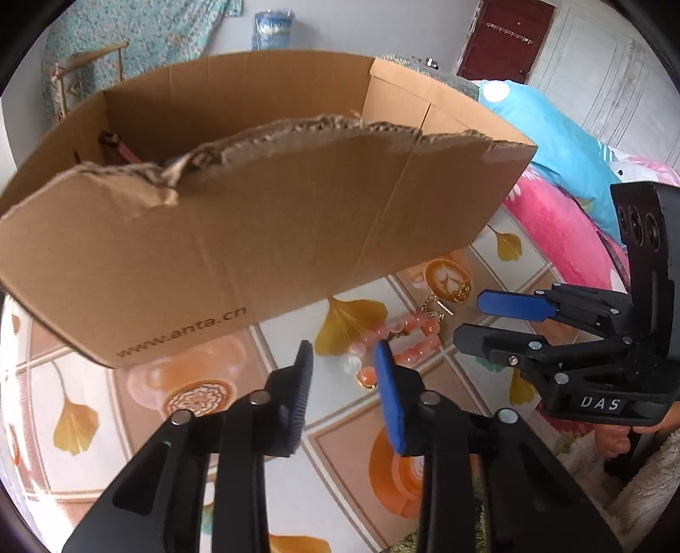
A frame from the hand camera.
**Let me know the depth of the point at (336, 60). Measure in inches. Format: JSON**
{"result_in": 8.2}

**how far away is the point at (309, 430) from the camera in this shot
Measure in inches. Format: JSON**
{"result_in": 4.6}

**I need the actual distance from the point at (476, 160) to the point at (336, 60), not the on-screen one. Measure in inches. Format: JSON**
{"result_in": 8.8}

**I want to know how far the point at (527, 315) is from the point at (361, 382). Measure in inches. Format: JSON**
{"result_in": 4.9}

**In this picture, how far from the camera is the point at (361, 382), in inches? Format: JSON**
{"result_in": 5.3}

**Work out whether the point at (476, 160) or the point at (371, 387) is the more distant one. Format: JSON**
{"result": "point at (371, 387)"}

